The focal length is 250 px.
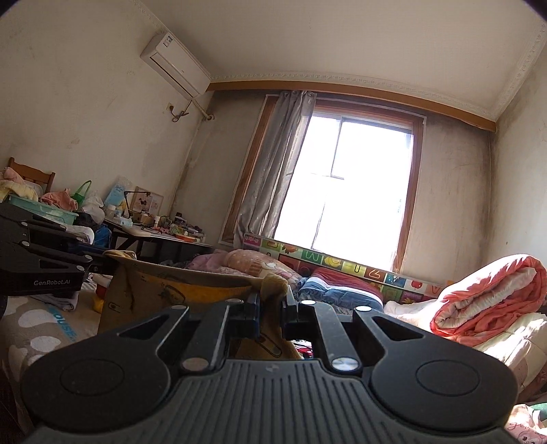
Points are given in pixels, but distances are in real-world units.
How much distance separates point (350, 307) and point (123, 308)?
1426 mm

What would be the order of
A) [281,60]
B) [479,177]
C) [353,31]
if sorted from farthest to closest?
[281,60] > [479,177] > [353,31]

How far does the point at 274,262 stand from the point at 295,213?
0.501 metres

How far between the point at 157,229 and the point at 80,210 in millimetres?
812

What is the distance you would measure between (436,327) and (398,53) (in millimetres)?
1855

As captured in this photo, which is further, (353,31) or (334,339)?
(353,31)

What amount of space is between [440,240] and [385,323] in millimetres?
2043

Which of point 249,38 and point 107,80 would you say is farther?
point 249,38

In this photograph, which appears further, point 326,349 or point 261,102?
point 261,102

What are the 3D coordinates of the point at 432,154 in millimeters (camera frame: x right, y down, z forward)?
(1372, -642, 1762)

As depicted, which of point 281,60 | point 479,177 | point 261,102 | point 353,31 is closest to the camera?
point 353,31

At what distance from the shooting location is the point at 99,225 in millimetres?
1384

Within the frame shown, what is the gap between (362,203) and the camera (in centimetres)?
194.4

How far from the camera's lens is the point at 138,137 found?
6.327 feet

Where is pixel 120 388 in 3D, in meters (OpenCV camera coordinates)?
(-0.033, 0.035, 0.041)

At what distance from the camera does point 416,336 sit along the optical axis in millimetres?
65

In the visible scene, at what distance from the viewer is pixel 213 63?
2201 mm

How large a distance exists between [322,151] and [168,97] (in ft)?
5.179

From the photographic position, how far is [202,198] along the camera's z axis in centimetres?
246.6

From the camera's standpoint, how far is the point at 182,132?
242.7cm

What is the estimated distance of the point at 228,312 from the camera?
0.090 m

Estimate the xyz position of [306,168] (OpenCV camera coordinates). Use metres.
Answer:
(0.313, -0.535, 2.150)

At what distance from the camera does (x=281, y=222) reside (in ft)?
6.965
